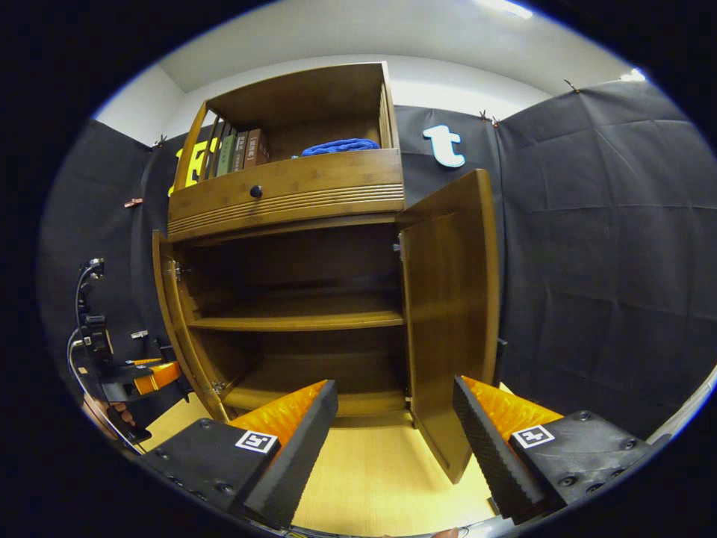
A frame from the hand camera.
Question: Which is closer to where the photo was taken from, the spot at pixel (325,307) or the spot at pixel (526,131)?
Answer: The spot at pixel (325,307).

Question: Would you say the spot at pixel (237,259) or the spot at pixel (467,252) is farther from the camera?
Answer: The spot at pixel (237,259).

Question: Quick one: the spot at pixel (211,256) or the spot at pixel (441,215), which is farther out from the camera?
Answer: The spot at pixel (211,256).

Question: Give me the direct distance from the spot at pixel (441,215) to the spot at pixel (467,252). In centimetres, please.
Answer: 2.2 cm.

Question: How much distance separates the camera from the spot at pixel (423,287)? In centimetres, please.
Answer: 11.2 cm.

